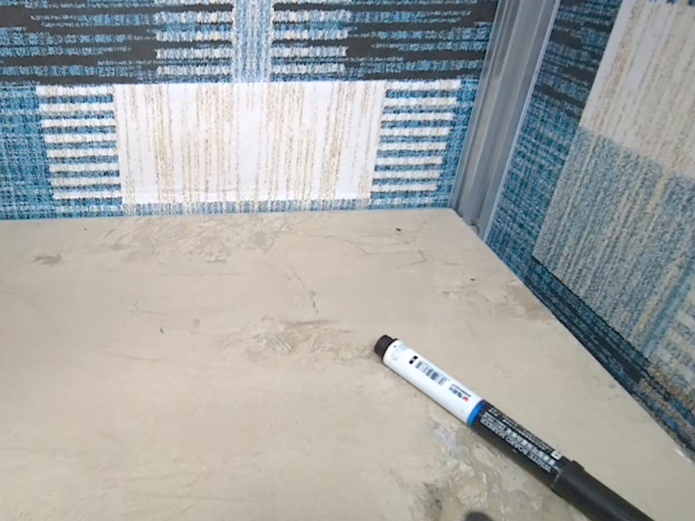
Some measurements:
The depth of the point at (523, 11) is 46.7 cm.
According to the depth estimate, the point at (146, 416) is 25.7 cm from the camera.
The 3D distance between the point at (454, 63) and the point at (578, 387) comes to 27.3 cm.
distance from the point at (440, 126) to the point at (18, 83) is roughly 38.9 cm
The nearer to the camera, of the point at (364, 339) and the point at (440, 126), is the point at (364, 339).
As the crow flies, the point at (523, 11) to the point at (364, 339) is 29.7 cm.
